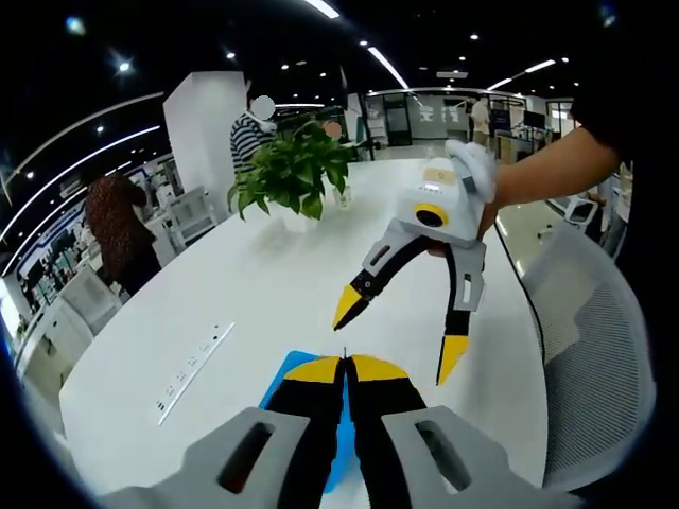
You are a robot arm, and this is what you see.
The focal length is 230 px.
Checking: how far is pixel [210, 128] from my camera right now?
93.0 inches
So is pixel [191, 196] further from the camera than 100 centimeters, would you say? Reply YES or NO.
YES
